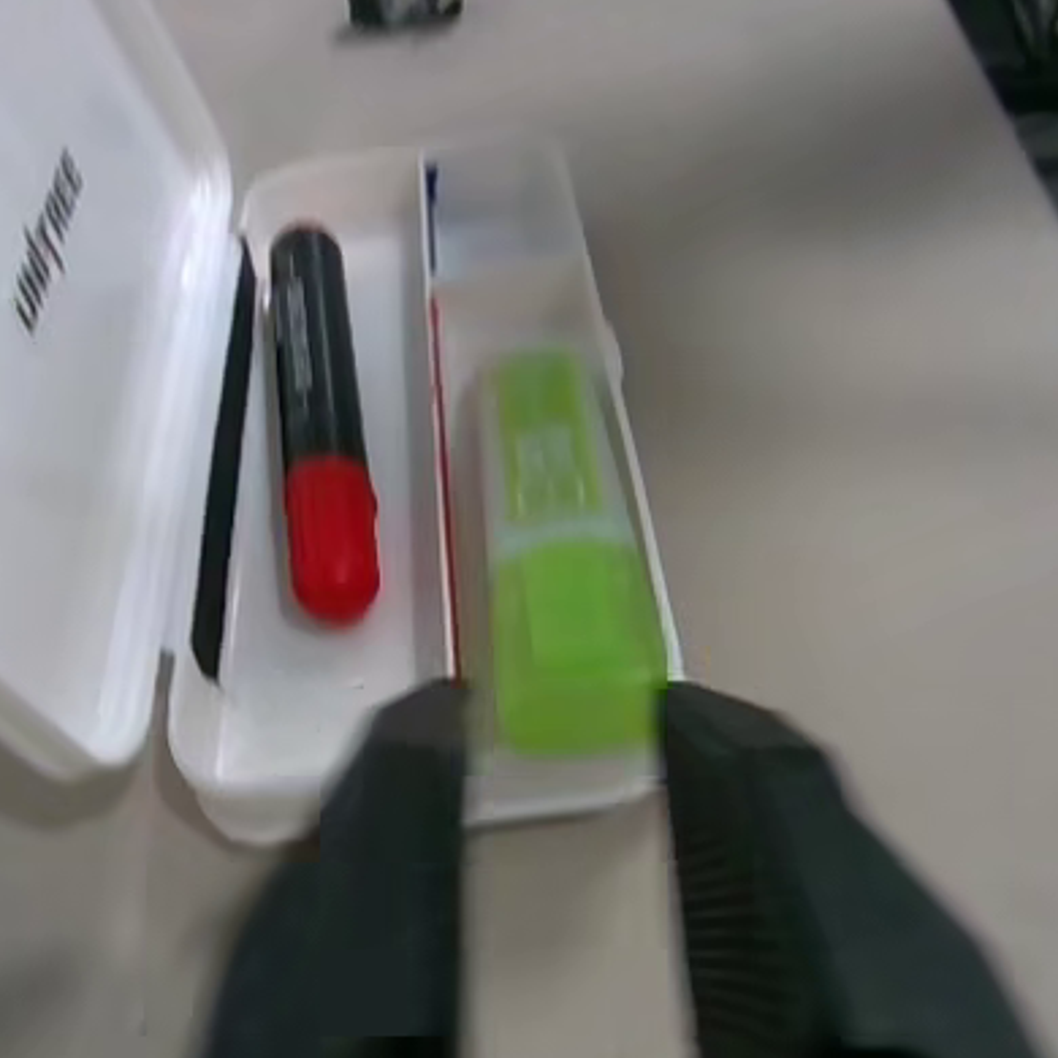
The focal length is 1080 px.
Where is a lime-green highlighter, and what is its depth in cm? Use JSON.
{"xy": [576, 625], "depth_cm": 16.8}
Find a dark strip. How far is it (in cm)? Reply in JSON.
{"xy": [237, 375], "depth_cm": 23.9}
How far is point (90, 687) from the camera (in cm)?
17.1
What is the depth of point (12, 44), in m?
0.192
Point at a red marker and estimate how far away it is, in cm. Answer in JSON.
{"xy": [326, 484], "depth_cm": 20.6}
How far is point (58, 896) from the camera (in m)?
0.180
